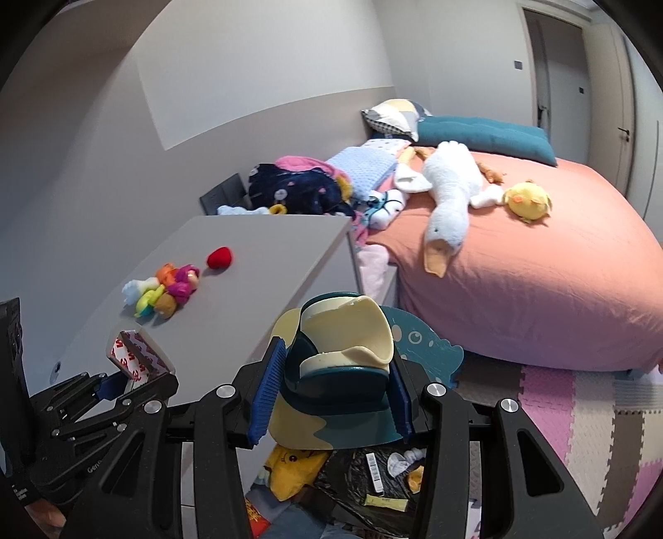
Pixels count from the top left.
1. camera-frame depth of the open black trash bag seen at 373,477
The camera is 24.7in from the open black trash bag seen at 373,477.
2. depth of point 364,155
The camera is 41.0in from point 364,155.
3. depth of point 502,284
The camera is 25.6in from point 502,284.
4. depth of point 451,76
The camera is 69.5in from point 451,76.
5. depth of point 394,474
The camera is 24.8in from point 394,474.
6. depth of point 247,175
The camera is 31.4in from point 247,175.
